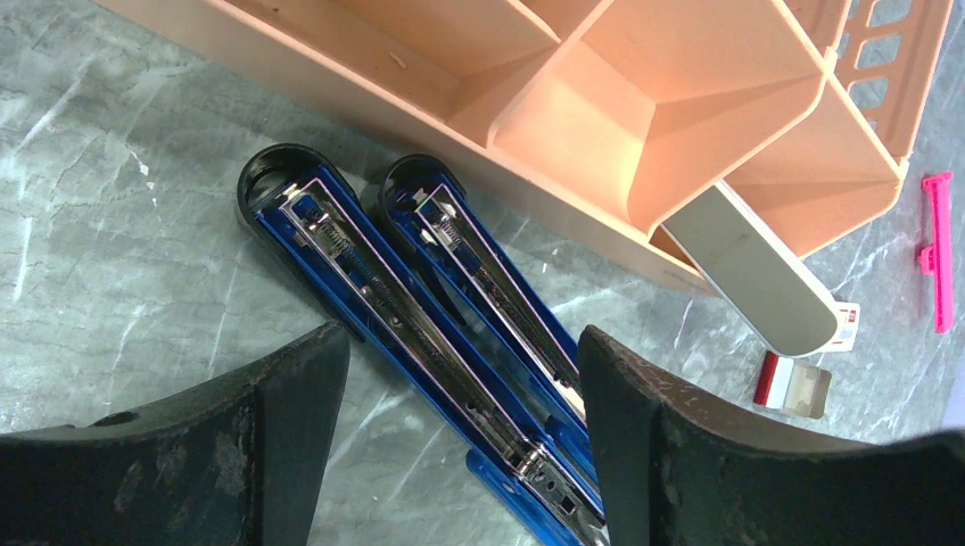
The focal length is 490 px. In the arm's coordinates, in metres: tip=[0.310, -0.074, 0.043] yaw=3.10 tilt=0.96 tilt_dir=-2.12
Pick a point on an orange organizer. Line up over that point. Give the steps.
Orange organizer: at (591, 105)
Where the gripper would land: (435, 325)
Offset right in the image ≈ 0.061 m
Offset up in the image ≈ 0.078 m
Image right, in the arm's axes = (cos(yaw), sin(yaw)) = (cos(3.10), sin(3.10)) = (-0.999, 0.042)
Image up, in the arm's axes = (-sin(yaw), cos(yaw)) = (-0.042, -0.999)
Move = offset right * image right + offset up * image up = 0.061 * (-0.999, 0.042) + 0.078 * (-0.042, -0.999) = (-0.064, -0.075) m
New position = tip + move = (0.310, -0.074) + (-0.064, -0.075) = (0.246, -0.149) m
Length of the move = sqrt((-0.064)^2 + (-0.075)^2) = 0.099 m
Lined up before the move (within 0.02 m)? 0.099 >= 0.02, so no
